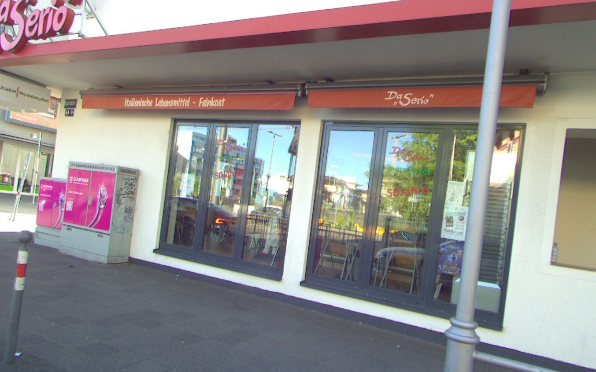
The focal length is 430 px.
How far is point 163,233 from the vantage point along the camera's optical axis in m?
7.76

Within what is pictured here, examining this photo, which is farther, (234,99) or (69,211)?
(69,211)

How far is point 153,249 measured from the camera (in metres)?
7.81

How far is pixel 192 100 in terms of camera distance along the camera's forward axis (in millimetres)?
7186

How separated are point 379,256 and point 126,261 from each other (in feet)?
15.3

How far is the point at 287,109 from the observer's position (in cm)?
634

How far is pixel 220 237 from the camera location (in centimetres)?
1254

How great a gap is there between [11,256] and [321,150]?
560 cm

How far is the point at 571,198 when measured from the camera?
22.2 ft

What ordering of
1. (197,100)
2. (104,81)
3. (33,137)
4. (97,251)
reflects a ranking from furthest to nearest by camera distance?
(33,137)
(104,81)
(97,251)
(197,100)

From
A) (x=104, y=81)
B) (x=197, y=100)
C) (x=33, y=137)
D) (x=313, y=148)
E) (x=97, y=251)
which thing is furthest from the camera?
(x=33, y=137)

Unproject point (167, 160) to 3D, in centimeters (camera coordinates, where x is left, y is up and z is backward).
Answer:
(240, 45, -789)

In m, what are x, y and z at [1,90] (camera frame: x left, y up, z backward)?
(5.86, 1.81, -8.46)

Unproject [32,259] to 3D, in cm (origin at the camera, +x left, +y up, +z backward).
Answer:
(465, -123, -739)

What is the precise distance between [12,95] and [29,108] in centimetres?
41

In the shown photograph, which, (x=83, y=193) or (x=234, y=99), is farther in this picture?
(x=83, y=193)

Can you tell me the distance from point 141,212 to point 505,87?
7.18 meters

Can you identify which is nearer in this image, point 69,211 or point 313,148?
point 313,148

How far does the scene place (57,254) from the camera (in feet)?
26.5

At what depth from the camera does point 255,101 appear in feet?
21.7

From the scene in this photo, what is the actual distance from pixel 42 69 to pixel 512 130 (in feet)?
26.1

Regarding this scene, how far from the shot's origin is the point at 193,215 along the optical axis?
9149 mm

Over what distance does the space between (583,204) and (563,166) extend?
2091 mm
